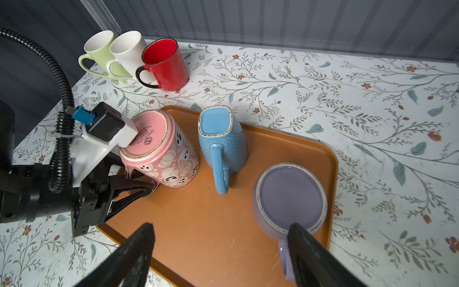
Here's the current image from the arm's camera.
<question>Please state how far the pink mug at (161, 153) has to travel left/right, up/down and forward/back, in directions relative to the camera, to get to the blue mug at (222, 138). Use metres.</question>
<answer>right: 0.081m / up: 0.020m / back: 0.001m</answer>
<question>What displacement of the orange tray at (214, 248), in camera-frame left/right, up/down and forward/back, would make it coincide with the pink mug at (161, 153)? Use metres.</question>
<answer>left: 0.069m / up: 0.138m / back: 0.031m</answer>
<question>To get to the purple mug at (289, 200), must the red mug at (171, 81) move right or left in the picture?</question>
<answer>right</answer>
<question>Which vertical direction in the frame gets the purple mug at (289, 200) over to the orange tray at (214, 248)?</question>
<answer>down</answer>
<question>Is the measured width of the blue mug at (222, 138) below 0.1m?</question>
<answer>yes</answer>
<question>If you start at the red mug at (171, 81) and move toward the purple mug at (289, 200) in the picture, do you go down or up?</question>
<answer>down</answer>
